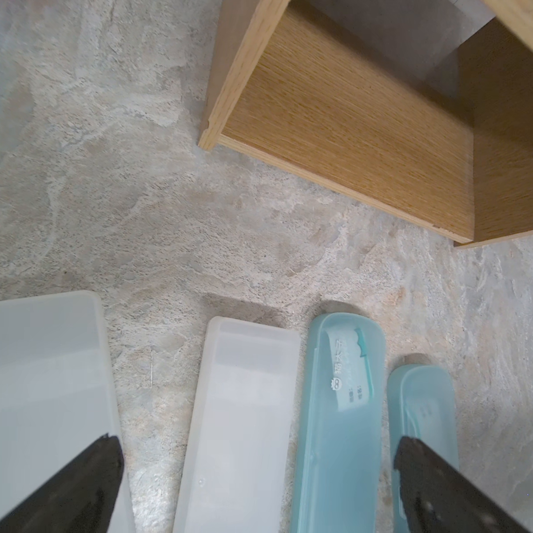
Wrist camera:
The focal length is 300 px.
How far do I need to slide sideways to line up with the teal case @ (338, 458)?
1. right by 6.3 centimeters
2. left by 6.3 centimeters
Answer:
1
How far forward until the jaws are level with the teal case @ (338, 458)?
1. 9.0 centimeters
2. 5.5 centimeters
3. 3.3 centimeters
4. 2.0 centimeters
Answer:
1
Measure how far the teal case @ (338, 458) sits above or below the gripper's centerline in the wrist view.
1. up by 14.0 centimeters
2. down by 14.0 centimeters
Answer:
2
